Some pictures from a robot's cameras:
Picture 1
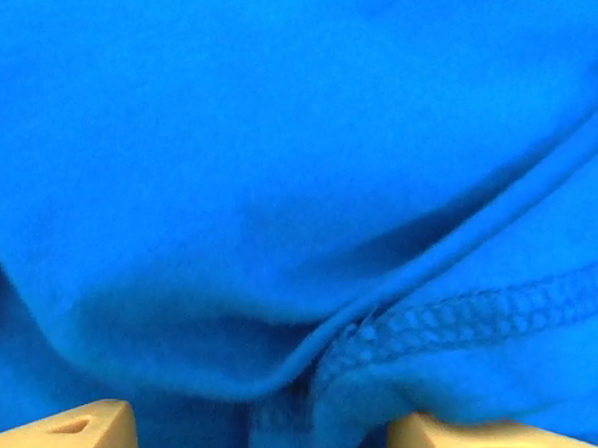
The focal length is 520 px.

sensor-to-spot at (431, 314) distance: 0.078 m
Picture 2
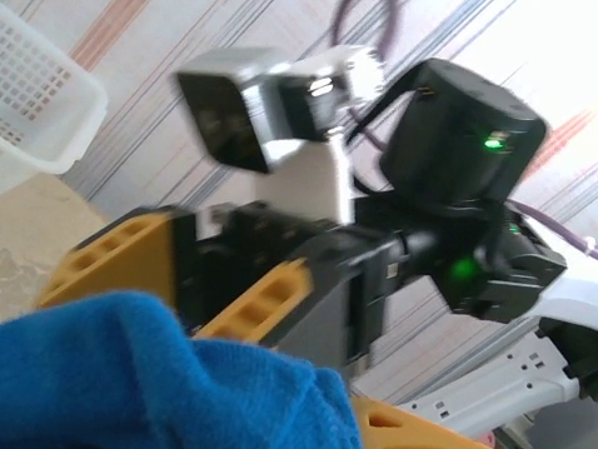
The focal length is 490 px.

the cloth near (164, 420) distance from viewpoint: 0.060 m
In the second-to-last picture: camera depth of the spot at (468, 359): 0.076 m
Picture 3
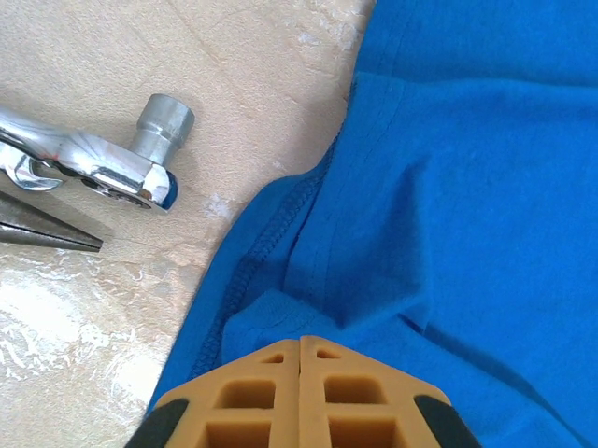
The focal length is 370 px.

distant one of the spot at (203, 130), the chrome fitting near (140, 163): the spot at (203, 130)
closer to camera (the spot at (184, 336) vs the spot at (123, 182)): the spot at (123, 182)
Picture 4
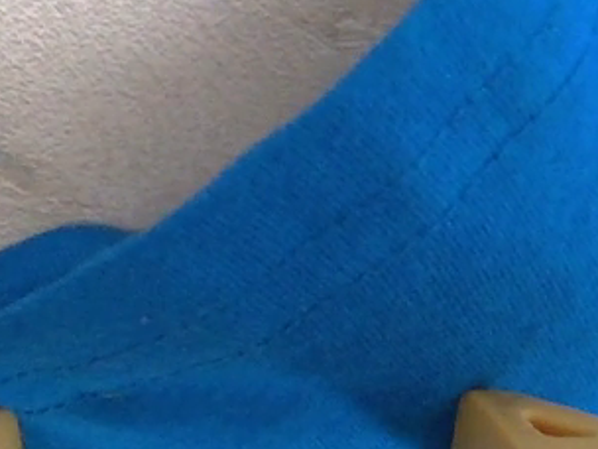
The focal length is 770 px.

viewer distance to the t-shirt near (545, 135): 0.095 m
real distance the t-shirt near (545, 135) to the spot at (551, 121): 0.002 m
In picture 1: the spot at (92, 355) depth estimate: 0.084 m
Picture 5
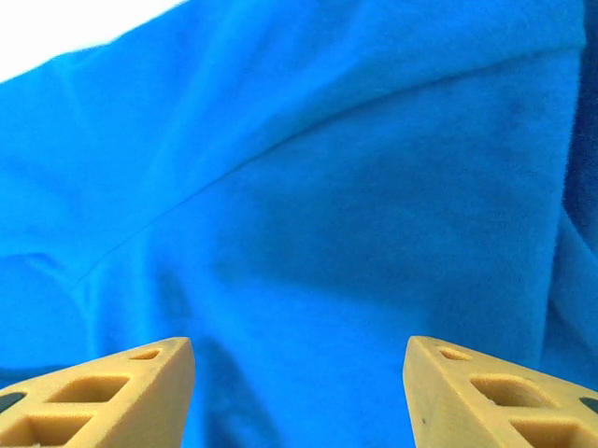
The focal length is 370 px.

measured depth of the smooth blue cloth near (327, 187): 0.122 m
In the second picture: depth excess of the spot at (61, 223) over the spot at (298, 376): 0.526 m
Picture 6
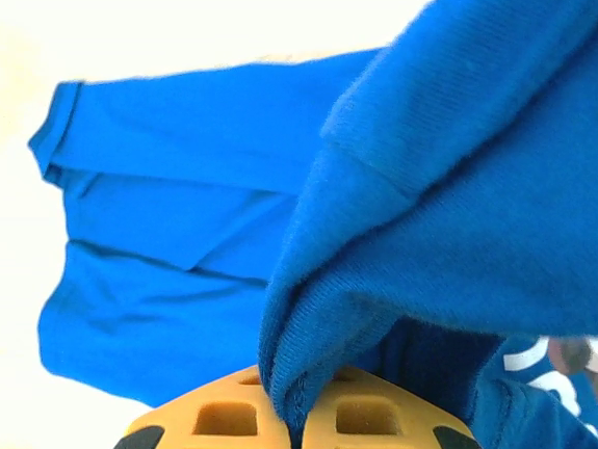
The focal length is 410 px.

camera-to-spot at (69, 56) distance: 0.345 m
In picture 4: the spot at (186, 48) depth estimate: 0.083 m
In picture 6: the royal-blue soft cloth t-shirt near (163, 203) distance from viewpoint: 0.301 m
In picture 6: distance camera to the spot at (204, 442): 0.059 m
